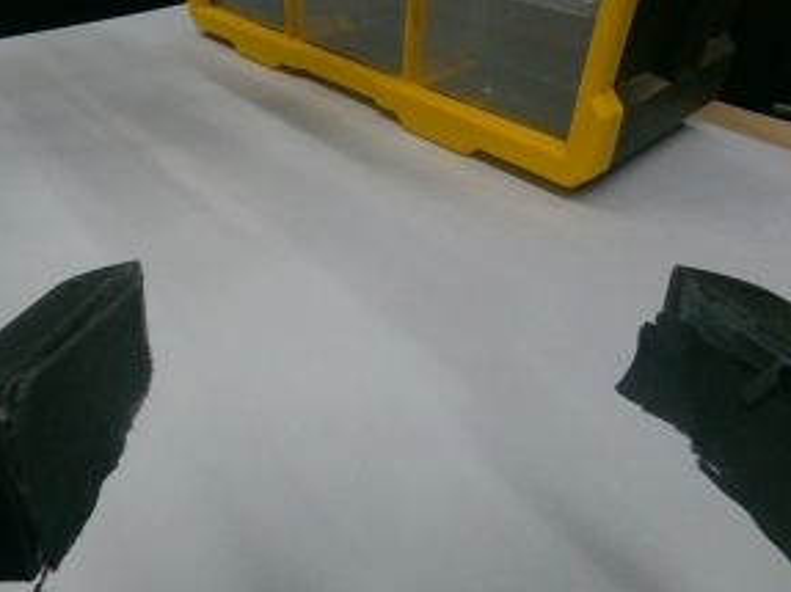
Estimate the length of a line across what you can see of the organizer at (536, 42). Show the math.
Actual size ≈ 32.1 cm
Opposite edges: (254, 59), (728, 59)
Size in the image = 728 - 254 = 474 px
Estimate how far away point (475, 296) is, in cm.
25.4
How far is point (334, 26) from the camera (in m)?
0.413
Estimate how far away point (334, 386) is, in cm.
21.7
